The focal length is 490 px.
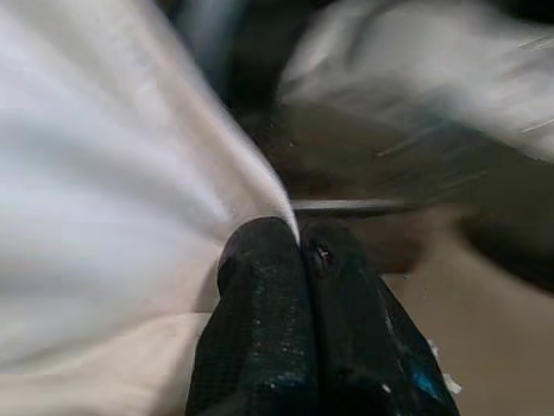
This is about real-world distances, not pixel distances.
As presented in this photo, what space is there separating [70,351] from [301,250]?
0.153 ft

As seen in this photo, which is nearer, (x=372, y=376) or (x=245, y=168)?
(x=372, y=376)

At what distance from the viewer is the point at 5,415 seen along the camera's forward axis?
0.275ft

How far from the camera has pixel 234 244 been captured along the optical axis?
0.275 ft

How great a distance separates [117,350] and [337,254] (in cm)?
4.5

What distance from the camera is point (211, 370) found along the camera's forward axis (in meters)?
0.06

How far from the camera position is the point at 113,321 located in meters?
0.09

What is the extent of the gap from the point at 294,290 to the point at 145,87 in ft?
0.18

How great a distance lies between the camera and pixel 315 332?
0.215 feet

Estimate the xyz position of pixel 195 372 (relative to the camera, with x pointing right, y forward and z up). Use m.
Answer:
(-0.011, 0.064, -0.022)

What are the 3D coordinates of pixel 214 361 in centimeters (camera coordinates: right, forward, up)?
(-0.8, 6.2, -2.0)

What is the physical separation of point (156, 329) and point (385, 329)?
0.05 metres

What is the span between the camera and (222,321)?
0.220 ft

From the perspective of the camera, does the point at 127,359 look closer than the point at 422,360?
No

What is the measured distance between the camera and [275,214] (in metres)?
0.10

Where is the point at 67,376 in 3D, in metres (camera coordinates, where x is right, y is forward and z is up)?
(-0.039, 0.087, -0.031)

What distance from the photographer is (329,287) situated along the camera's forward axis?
7.1 centimetres

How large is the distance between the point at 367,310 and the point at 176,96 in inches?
2.32

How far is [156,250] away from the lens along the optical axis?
0.09m

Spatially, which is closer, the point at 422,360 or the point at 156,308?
the point at 422,360

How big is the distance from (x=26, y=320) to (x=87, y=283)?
0.01 m
